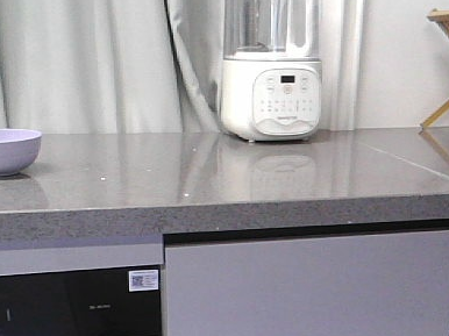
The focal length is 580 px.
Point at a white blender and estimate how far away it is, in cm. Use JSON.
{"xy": [270, 95], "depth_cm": 115.8}
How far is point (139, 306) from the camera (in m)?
0.804
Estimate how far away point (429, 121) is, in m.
1.433
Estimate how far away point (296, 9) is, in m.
1.175
